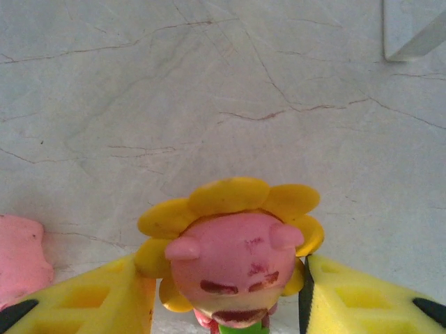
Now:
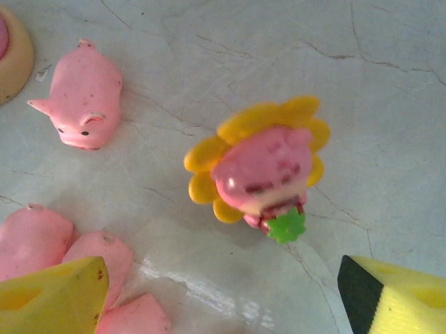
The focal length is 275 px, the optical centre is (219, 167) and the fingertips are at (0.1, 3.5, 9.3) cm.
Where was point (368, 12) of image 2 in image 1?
[281, 60]
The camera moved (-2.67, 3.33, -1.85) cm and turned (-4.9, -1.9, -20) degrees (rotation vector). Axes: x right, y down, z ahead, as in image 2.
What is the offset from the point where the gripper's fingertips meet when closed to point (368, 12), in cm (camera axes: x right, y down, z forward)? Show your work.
In image 1: (281, 60)
Lens distortion: small
Without the rotation = (281, 60) rotated by (4.9, 1.9, 20) degrees = (331, 62)
Shift in y = 62 - 12 = 50 px
Pixels from centre = 62 - 167 = -105 px
Depth = (focal length × move down - pixels from centre × move ahead) / shift = (275 × 3.33 - (-105) × (-1.85)) / 50 = (915.75 - 194.25) / 50 = 721.5 / 50 = 14.4 cm
Right of the camera ≈ 7.9 cm
Down from the camera ≈ -8.3 cm
From the fingertips = (right, down, depth) - fingertips = (7.9, -8.3, 14.4) - (0.1, 3.5, 9.3) = (7.8, -11.8, 5.1) cm
Is that point where the fingertips would close? no
